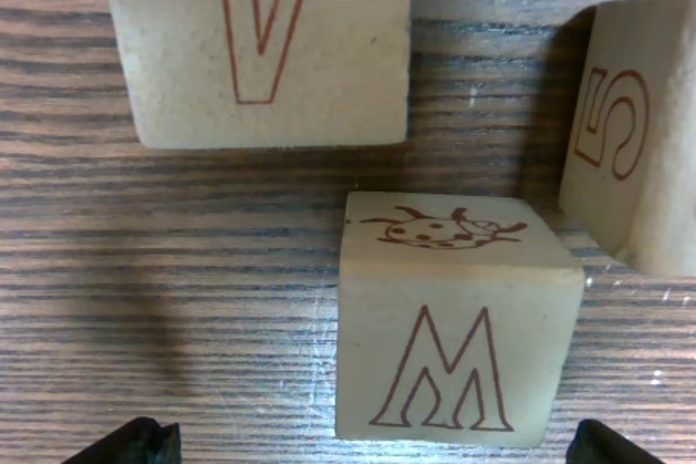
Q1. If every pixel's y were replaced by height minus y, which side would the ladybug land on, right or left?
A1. right

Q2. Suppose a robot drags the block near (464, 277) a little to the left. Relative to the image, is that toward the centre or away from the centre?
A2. toward the centre

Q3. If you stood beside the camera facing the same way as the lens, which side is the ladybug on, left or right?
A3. right

